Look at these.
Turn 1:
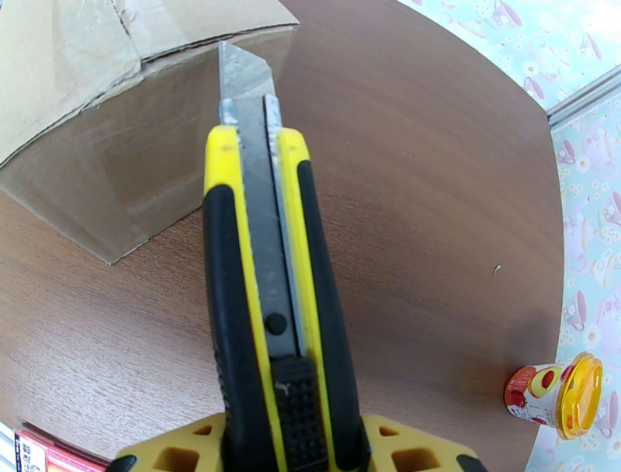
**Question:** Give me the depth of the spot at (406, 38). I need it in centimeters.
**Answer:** 35.3

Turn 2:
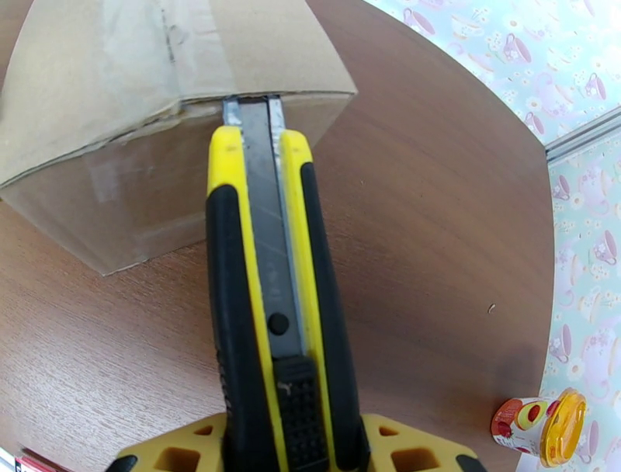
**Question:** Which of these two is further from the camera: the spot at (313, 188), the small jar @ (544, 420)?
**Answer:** small jar @ (544, 420)

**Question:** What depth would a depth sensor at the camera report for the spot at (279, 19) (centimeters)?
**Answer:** 9.7

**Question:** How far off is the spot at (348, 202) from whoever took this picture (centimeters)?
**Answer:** 28.5

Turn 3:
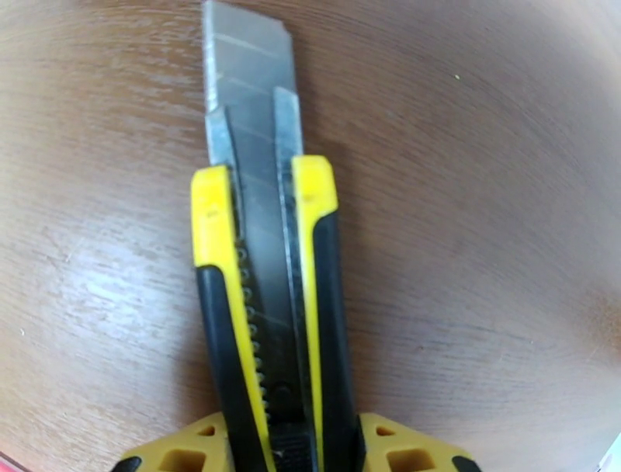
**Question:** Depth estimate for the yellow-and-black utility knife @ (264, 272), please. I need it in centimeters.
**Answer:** 6.5

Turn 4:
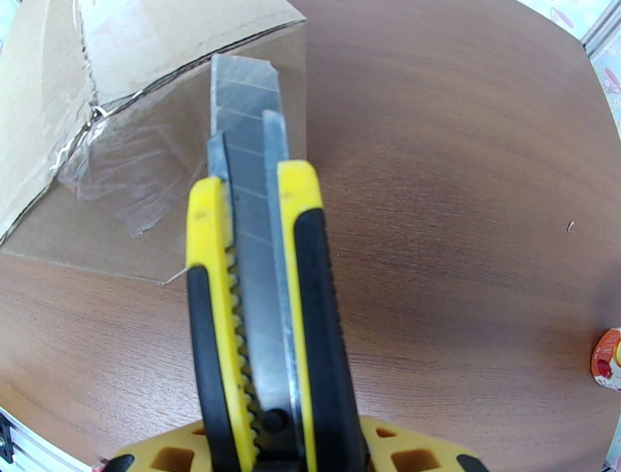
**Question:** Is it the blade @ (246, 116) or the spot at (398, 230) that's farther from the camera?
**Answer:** spot at (398, 230)

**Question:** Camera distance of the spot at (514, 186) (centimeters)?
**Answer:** 23.4

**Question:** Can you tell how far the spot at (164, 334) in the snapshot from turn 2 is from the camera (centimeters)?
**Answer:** 21.5

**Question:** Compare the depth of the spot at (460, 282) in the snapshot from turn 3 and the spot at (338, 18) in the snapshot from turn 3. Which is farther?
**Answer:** spot at (460, 282) in the snapshot from turn 3

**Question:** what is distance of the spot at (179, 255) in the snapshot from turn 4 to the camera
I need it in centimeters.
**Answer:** 20.0

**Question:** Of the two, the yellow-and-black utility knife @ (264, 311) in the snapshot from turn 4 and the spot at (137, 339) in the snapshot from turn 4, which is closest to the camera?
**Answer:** yellow-and-black utility knife @ (264, 311) in the snapshot from turn 4

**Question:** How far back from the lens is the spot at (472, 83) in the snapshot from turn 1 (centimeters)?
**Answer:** 37.3

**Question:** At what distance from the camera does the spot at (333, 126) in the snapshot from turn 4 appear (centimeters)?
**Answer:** 24.3

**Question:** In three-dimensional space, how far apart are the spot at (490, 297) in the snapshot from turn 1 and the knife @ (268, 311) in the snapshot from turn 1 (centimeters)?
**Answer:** 31.4

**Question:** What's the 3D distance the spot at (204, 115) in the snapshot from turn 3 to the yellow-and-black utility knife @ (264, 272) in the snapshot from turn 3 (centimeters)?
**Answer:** 3.7

